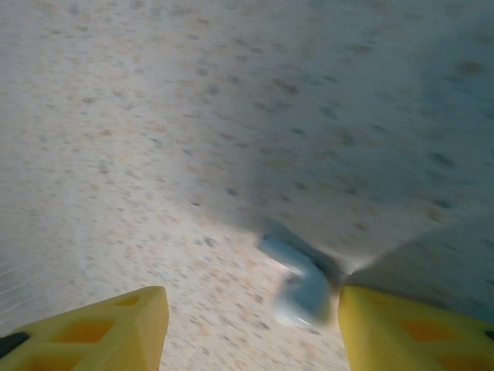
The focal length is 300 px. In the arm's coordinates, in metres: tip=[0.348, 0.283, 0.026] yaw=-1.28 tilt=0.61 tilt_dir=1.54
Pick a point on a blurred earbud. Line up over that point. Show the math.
Blurred earbud: pixel (299, 284)
Spot straight below the gripper: (277, 276)
Offset right in the image ≈ 0.010 m
Offset up in the image ≈ 0.002 m
Image right, in the arm's axes = (cos(yaw), sin(yaw)) = (cos(-1.28), sin(-1.28)) = (0.287, -0.958)
Image up, in the arm's axes = (-sin(yaw), cos(yaw)) = (0.958, 0.287)
Move = offset right · image right + offset up · image up = 0.010 · (0.287, -0.958) + 0.002 · (0.958, 0.287) = (0.005, -0.009) m
New position = tip + move = (0.348, 0.283) + (0.005, -0.009) = (0.353, 0.274) m
Distance to move = √(0.005² + (-0.009)²) = 0.010 m
Lined up to begin with (within 0.02 m)? 0.010 < 0.02, so yes
